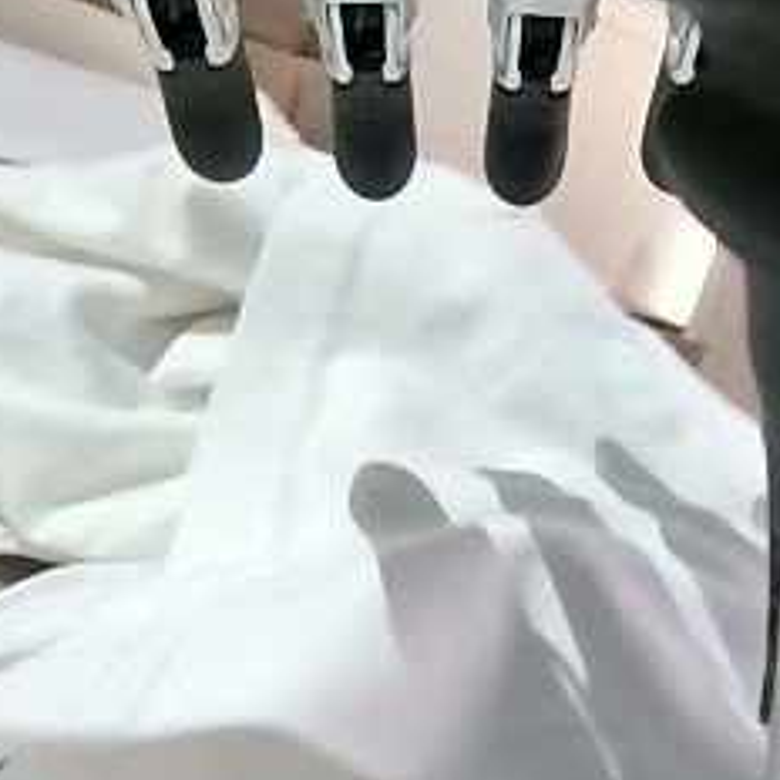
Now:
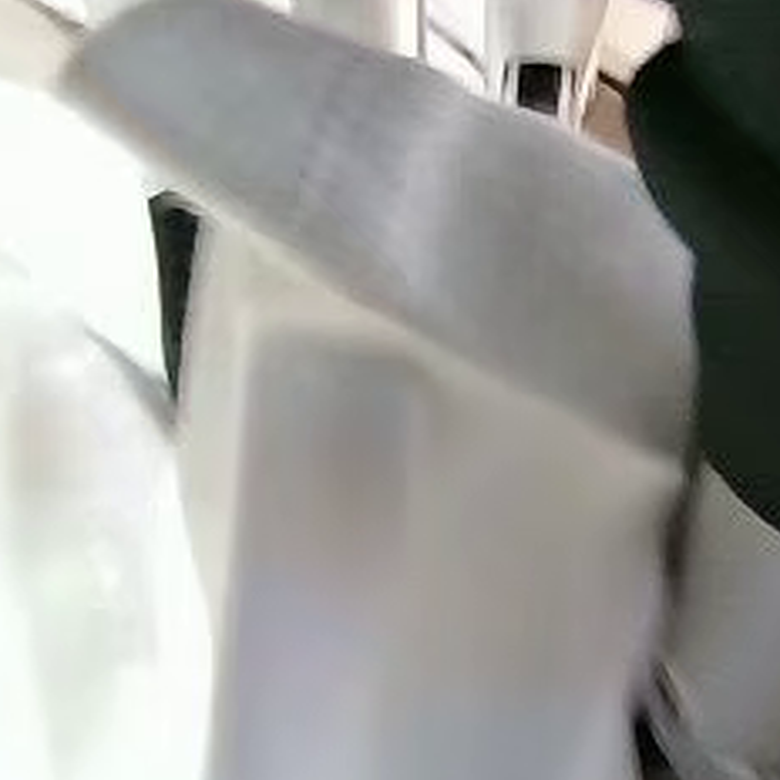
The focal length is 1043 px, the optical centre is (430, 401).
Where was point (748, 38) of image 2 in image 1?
on the gripper
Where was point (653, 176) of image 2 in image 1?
on the gripper
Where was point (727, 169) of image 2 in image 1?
on the gripper
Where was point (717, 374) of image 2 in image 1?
on the gripper
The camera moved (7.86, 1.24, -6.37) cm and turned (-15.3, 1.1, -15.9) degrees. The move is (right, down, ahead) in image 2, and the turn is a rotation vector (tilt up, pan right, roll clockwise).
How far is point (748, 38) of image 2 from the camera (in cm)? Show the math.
Same point in image 1: it moves with the camera, so can't triangulate
Estimated depth ≈ 5.9 cm
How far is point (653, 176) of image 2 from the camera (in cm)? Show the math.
Same point in image 1: it moves with the camera, so can't triangulate
Estimated depth ≈ 7.0 cm
